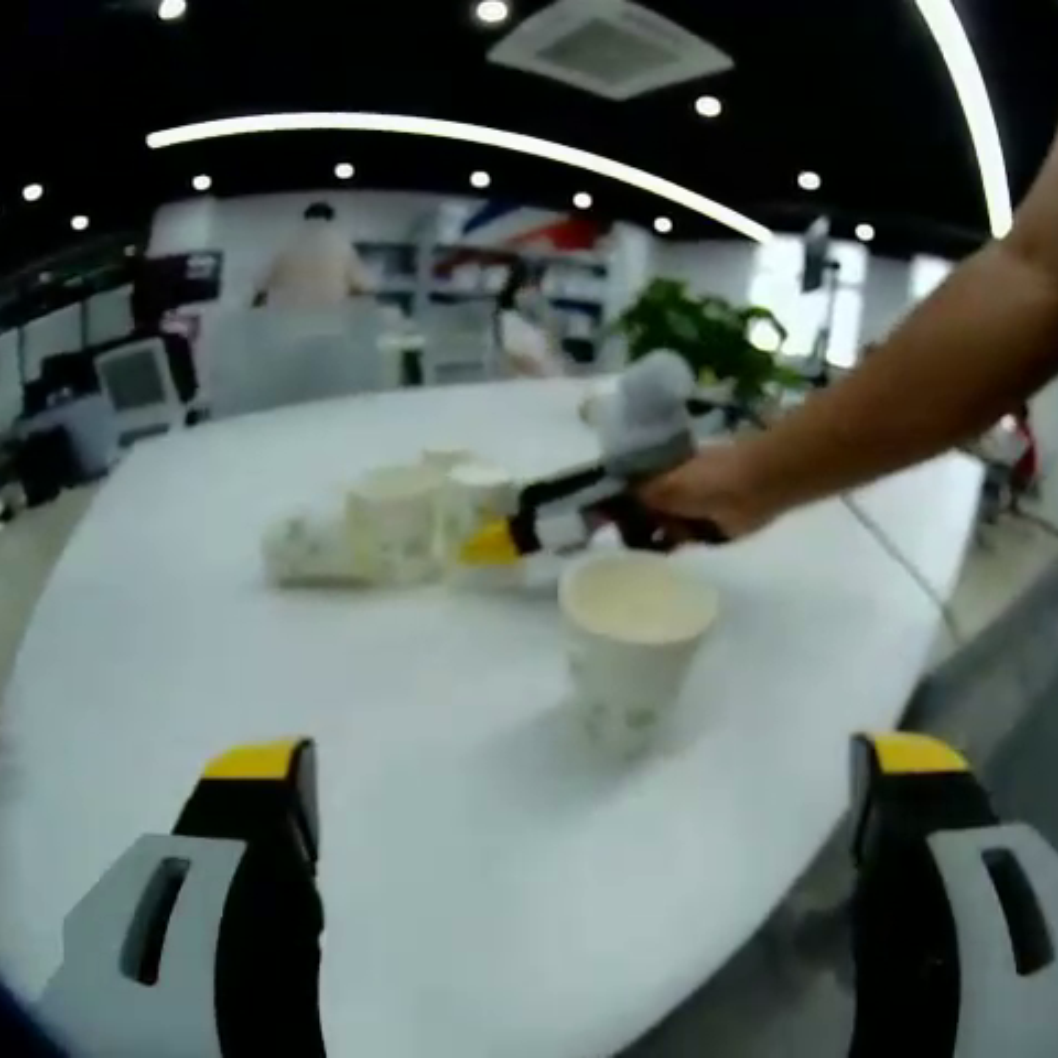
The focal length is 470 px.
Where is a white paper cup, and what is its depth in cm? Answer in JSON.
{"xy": [638, 616], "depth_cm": 20.3}
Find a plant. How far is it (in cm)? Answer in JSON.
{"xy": [706, 329], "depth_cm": 75.1}
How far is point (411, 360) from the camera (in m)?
2.722
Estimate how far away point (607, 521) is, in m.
0.320
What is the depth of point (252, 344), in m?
0.877
